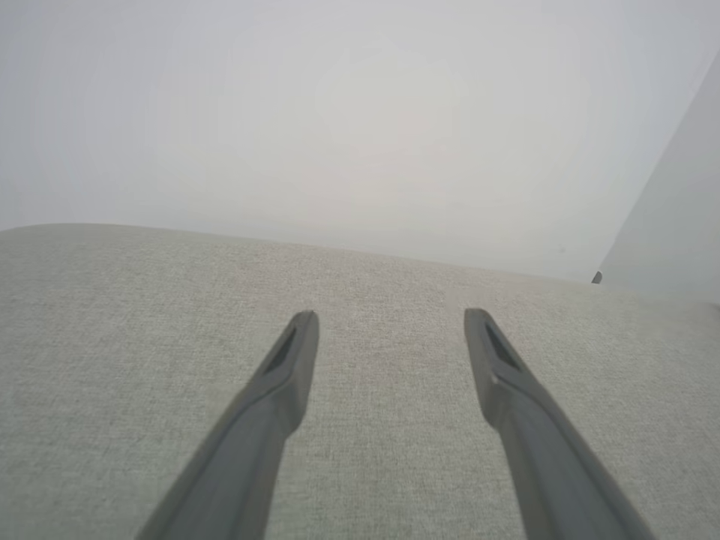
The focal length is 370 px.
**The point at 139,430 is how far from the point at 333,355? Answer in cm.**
10.5

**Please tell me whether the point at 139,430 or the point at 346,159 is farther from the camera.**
point at 346,159

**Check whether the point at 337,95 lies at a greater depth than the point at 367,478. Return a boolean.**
true

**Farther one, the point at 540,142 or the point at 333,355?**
point at 540,142

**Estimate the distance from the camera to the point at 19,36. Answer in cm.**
44.8

